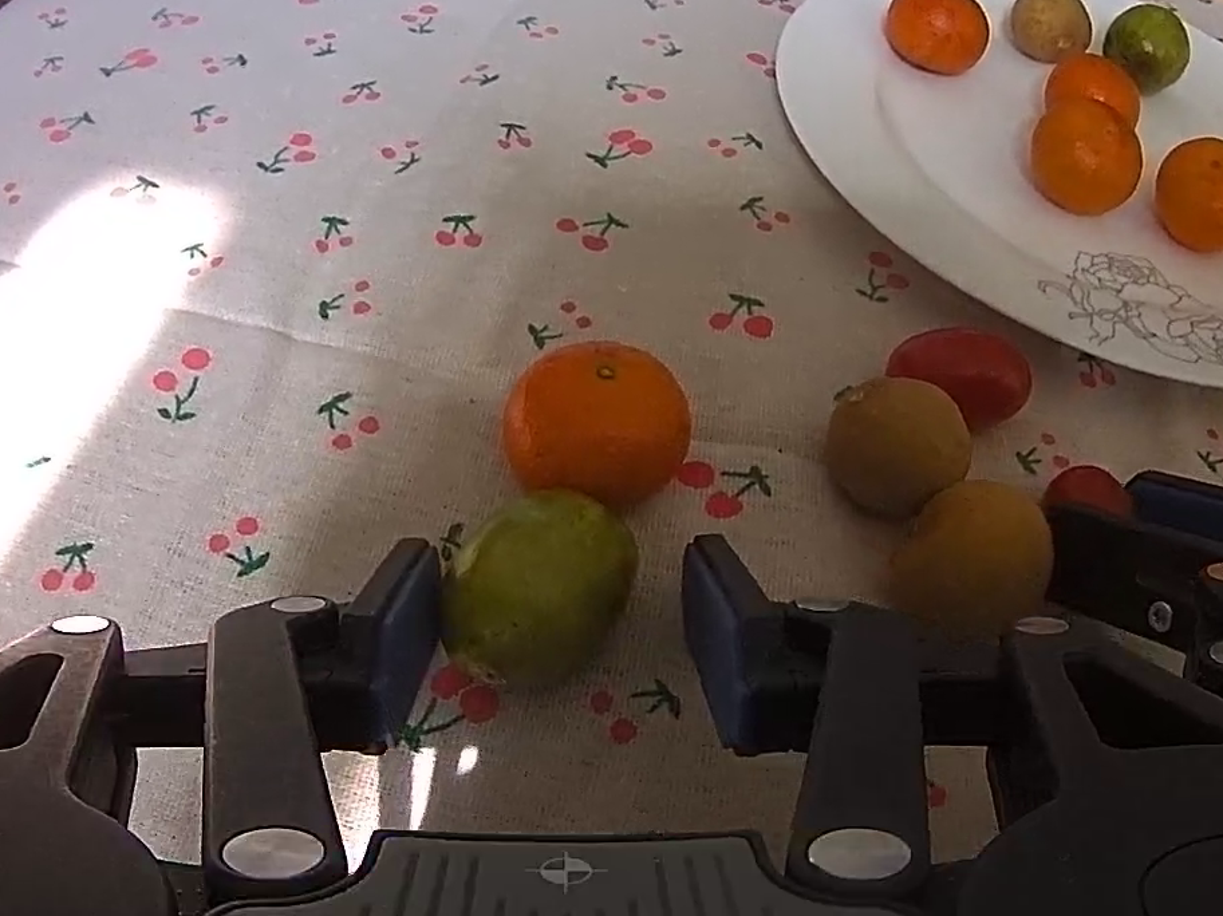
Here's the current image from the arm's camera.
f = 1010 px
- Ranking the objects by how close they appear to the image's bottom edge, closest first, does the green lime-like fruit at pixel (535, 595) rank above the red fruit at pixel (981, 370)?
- yes
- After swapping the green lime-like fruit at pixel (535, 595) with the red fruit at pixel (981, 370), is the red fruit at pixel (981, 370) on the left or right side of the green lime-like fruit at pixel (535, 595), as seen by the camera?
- left
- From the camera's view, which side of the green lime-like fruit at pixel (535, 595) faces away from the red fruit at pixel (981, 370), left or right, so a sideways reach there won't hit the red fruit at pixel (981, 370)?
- left
